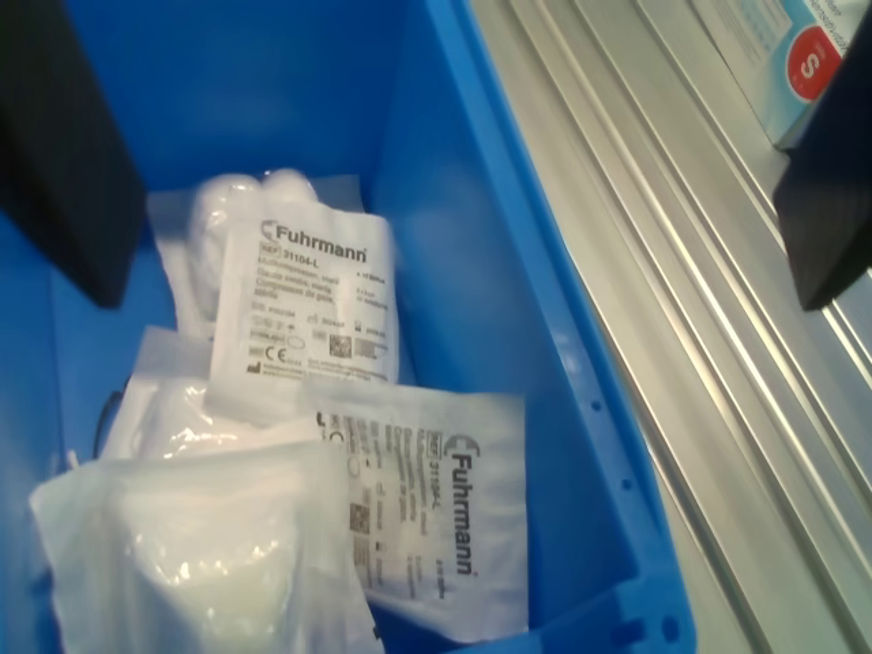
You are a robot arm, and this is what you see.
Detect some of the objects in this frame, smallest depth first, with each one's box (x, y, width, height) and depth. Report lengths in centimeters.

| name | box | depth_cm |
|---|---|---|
| white gauze packet | [30, 443, 345, 211] | 20.8 |
| white gauze packet | [304, 379, 225, 264] | 23.5 |
| white gauze packet | [101, 327, 283, 327] | 27.0 |
| white gauze packet | [207, 196, 192, 228] | 29.2 |
| blue plastic bin | [0, 0, 695, 654] | 29.8 |
| white gauze packet | [147, 169, 215, 169] | 32.4 |

